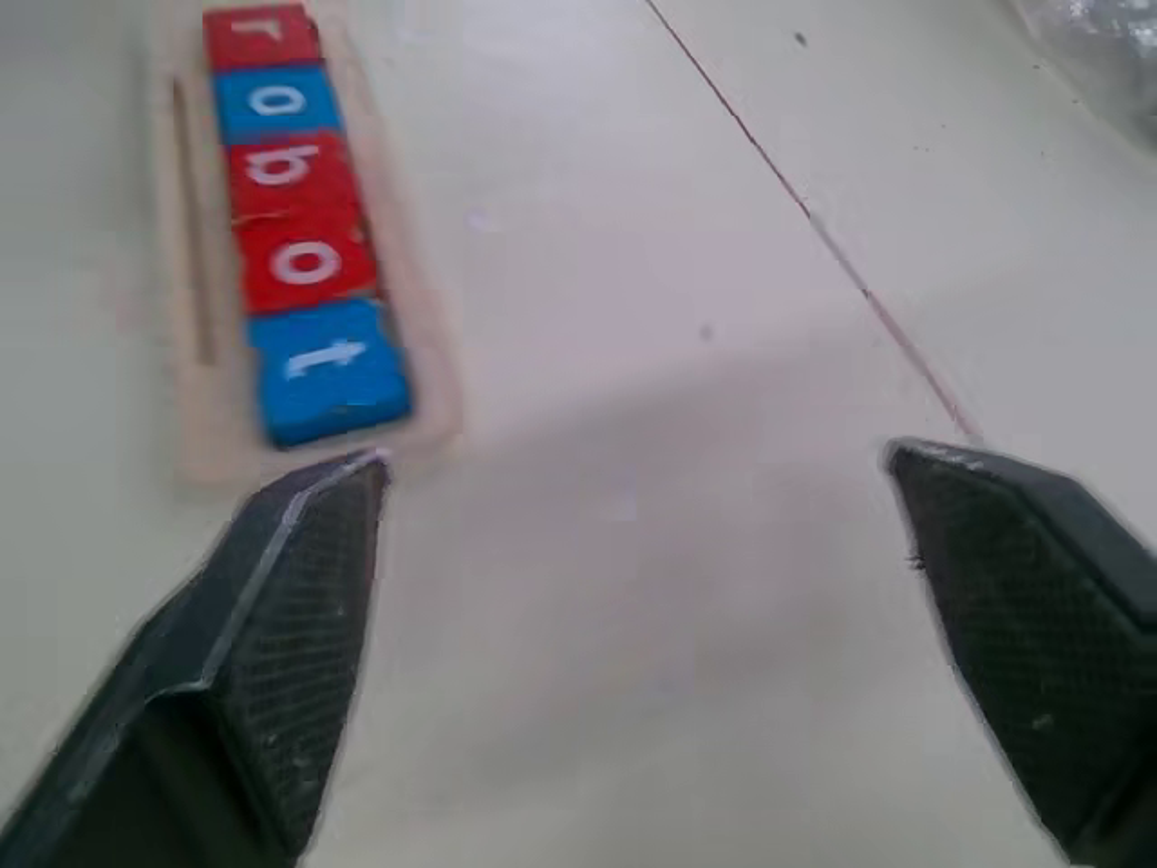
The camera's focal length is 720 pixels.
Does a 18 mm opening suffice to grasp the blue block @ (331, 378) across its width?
nope
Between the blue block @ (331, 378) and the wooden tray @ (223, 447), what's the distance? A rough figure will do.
29 mm
